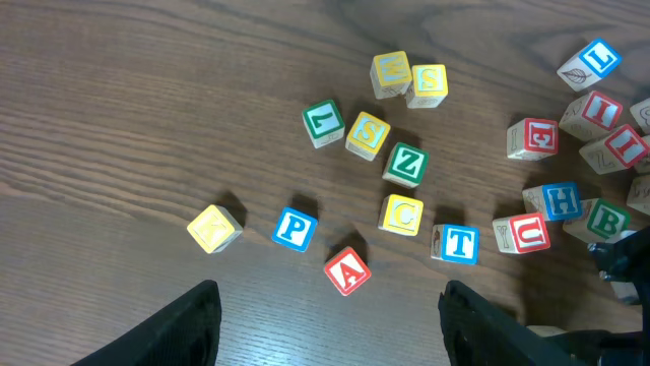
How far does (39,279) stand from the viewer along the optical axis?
11.81 inches

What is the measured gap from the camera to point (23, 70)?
1.092 feet

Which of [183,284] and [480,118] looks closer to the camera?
[183,284]

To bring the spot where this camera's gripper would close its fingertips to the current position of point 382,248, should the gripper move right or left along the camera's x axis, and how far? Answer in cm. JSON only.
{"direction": "right", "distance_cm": 5.2}

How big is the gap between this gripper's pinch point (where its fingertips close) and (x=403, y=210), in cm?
19.6

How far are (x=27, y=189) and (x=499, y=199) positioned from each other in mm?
451

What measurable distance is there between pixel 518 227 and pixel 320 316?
188 millimetres

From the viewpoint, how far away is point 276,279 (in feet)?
0.985

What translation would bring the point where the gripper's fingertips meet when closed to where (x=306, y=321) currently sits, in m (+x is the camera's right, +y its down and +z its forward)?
(-0.018, 0.090, 0.199)

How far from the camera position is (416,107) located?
0.324 meters

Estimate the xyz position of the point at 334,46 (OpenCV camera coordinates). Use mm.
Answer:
(7, -140, 337)

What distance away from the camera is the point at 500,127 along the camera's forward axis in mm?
323

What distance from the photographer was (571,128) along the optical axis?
313 mm

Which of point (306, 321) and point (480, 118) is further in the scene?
point (480, 118)

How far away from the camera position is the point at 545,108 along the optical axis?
32.6cm

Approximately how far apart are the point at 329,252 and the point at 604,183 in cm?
27.3

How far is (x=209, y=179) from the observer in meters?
0.315

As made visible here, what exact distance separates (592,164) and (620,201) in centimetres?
4.4

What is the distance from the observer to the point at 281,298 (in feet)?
0.977

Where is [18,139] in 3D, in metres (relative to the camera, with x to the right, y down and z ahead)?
(-0.304, -0.043, 0.321)

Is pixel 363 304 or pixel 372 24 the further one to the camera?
pixel 372 24

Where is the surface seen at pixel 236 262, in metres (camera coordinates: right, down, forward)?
(-0.084, 0.073, 0.303)

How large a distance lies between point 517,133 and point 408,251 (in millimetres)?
148

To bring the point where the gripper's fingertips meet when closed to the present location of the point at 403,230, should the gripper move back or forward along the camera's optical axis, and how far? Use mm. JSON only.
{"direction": "forward", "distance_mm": 183}

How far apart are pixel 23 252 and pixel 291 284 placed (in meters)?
0.252
